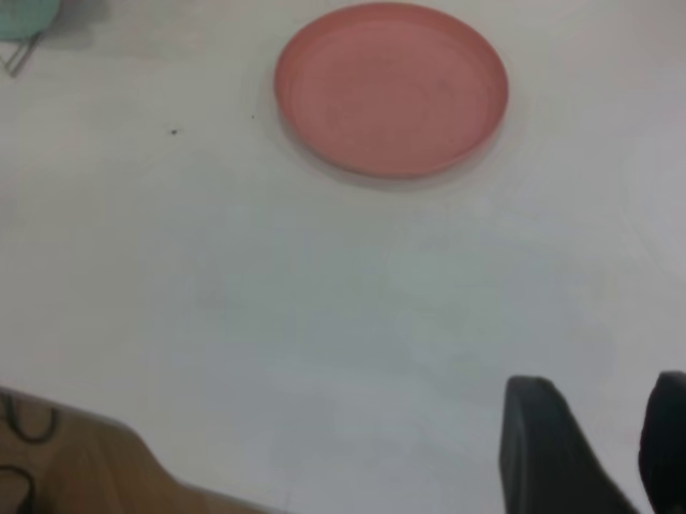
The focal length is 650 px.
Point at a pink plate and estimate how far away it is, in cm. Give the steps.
Pixel: (391, 90)
Endpoints: (276, 90), (507, 90)
Span in pixels = 507 - 276 = 231 px
Physical span ≈ 20.2 cm
Depth = focal length * physical span / span in pixels = 650 * 20.2 / 231 = 56.8 cm
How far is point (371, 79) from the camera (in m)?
0.588
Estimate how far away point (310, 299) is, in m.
0.479
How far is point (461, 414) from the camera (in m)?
0.436
